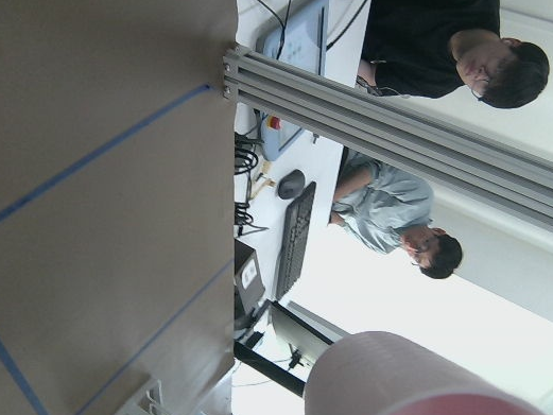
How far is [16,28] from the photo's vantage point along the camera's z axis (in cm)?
37.7

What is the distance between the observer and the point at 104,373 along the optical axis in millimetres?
706

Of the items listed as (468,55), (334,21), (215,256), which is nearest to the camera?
(215,256)

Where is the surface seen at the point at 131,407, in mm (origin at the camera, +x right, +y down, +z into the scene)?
(-236, 325, 800)

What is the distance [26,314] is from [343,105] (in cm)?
40.9

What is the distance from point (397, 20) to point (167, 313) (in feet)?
4.109

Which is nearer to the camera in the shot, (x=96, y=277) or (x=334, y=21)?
(x=96, y=277)

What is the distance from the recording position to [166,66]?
1.768ft

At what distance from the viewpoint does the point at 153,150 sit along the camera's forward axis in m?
0.581

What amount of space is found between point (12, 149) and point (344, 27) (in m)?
0.895

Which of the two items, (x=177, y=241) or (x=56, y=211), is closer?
(x=56, y=211)

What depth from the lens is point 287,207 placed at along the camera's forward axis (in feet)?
4.408

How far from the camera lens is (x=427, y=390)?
190mm

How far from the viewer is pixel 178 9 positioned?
1.698 feet

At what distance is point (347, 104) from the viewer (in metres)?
0.548

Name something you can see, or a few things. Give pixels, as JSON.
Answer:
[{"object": "cup", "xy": [435, 411]}]

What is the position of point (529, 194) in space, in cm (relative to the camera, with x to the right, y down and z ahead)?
(25.0, -1.3, 48.9)

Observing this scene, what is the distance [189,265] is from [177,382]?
311 millimetres
